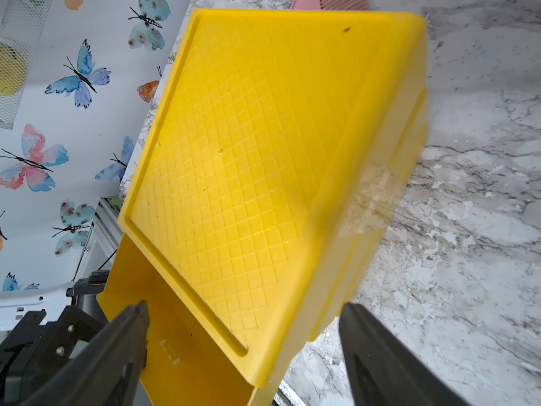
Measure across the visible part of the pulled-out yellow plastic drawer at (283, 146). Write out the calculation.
Real size ≈ 20.3 cm
Edge pixels: (213, 342), (332, 11)
Size in the image = √((332 − 213)² + (342 − 11)²) = 352 px
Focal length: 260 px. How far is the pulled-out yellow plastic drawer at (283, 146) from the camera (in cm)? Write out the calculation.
Distance from the camera = focal length × real size / size in the image = 260 × 20.3 / 352 = 15.0 cm
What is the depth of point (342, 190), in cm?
13.6
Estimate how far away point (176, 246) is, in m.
0.204
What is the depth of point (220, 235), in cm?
18.0
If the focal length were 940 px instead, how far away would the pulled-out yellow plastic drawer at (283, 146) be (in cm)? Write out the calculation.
Distance from the camera = focal length × real size / size in the image = 940 × 20.3 / 352 = 54.2 cm
